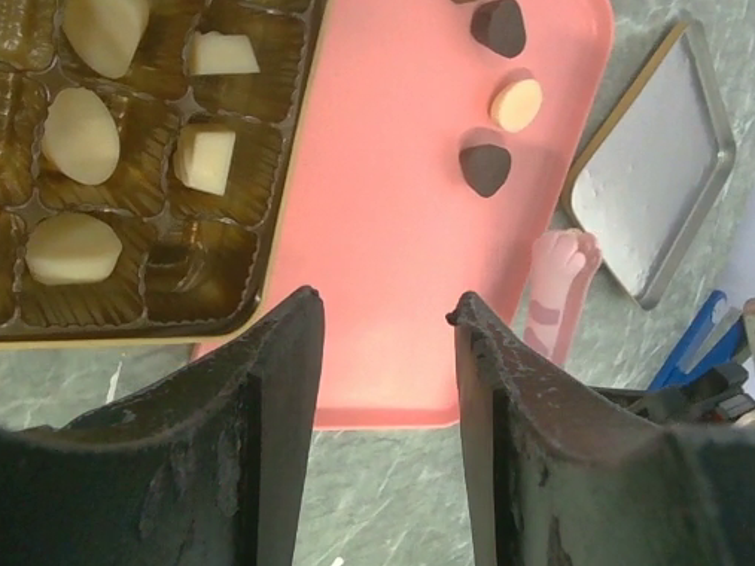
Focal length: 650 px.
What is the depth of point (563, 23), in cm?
41.0
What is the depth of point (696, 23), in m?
0.508
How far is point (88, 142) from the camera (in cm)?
23.5
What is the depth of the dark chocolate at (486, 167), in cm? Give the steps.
True span ~ 3.2 cm
Edges: (486, 145), (486, 197)
Span in the image = 197 - 145 = 52 px
Depth = focal length * true span / span in the image = 650 * 3.2 / 52 = 40.0 cm
